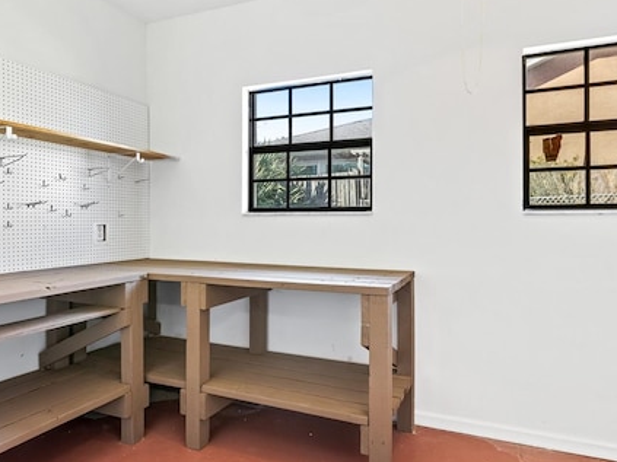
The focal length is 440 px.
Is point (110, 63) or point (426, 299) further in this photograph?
point (110, 63)

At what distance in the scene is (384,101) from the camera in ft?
8.60

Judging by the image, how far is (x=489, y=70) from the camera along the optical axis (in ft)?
7.80

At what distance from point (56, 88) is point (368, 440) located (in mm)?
2656

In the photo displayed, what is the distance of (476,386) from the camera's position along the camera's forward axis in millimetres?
2470

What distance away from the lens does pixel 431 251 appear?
2.55 meters

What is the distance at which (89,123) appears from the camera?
9.56 ft

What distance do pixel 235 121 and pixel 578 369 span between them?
254 cm

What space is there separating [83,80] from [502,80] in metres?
2.59

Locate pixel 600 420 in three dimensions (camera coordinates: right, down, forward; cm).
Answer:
(149, 97, 224)

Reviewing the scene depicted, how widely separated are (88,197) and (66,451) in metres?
1.51

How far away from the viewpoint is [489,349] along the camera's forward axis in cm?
244

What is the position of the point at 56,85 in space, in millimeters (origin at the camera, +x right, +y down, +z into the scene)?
(-1535, -893, 2696)

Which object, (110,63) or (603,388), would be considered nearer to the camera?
(603,388)

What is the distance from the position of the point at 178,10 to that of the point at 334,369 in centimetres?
269

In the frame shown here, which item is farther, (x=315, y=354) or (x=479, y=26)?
(x=315, y=354)

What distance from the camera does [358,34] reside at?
2681mm

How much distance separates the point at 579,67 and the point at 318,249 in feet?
5.92

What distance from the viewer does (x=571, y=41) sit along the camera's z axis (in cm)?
224

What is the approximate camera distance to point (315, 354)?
9.40 feet

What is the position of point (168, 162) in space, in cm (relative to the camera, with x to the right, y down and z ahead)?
(-105, -52, 331)
